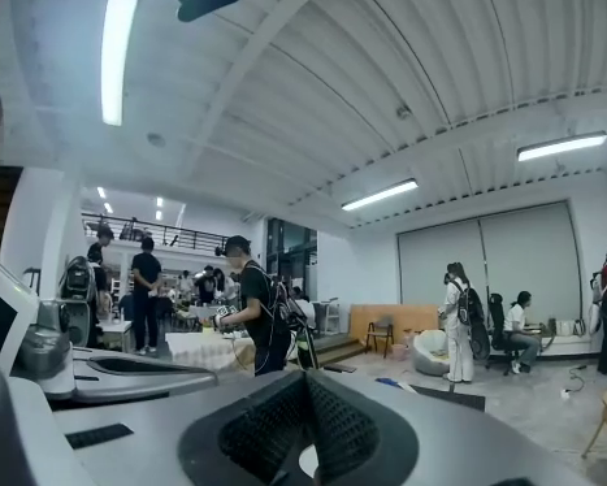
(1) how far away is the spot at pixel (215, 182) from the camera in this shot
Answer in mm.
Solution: Depth: 3098 mm.
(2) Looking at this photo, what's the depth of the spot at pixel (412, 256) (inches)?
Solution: The spot at pixel (412, 256) sits about 165.3 in away.
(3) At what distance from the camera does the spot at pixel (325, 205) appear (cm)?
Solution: Maybe 414.9 cm.
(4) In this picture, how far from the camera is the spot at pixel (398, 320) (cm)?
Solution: Roughly 389.2 cm.
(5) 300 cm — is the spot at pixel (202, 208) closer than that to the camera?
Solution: No.
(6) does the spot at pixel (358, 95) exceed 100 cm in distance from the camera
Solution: Yes.
